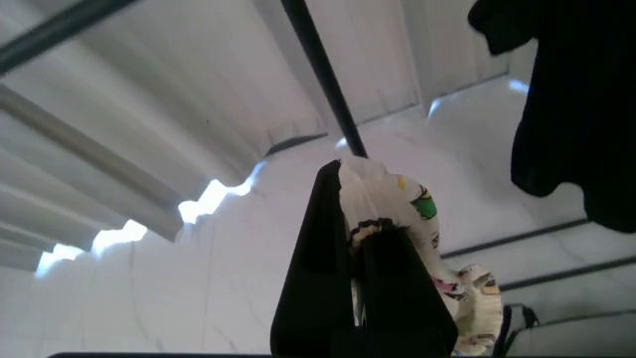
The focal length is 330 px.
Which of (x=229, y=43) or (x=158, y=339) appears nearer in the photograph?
(x=229, y=43)

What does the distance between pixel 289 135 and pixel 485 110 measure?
878mm

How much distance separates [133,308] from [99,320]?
20.6 cm

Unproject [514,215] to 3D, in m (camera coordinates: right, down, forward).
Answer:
(0.682, 0.121, 1.105)

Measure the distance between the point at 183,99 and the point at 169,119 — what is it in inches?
3.87

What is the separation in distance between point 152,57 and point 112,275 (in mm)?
1180

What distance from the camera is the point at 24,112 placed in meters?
1.08

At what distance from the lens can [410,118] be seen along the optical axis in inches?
57.72

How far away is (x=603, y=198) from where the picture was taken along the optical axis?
0.63 m

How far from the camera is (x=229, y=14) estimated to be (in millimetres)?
1056

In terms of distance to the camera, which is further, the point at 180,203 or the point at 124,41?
the point at 180,203

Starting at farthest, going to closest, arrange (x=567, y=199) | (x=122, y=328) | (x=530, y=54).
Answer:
1. (x=122, y=328)
2. (x=530, y=54)
3. (x=567, y=199)

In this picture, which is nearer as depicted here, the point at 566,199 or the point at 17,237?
the point at 566,199

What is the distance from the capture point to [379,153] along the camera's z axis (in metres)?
1.42

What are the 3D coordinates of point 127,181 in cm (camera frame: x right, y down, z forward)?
(-83.1, 0.7, 142.7)

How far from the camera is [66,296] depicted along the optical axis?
68.14 inches

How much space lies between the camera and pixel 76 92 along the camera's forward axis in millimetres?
1093

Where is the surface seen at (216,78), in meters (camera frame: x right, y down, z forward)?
(-0.389, -0.399, 1.267)

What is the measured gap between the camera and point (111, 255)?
5.760 feet

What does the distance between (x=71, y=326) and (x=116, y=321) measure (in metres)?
0.31

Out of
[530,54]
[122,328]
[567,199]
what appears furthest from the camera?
[122,328]

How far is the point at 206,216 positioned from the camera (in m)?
1.64

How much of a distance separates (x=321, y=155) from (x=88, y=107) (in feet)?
3.08
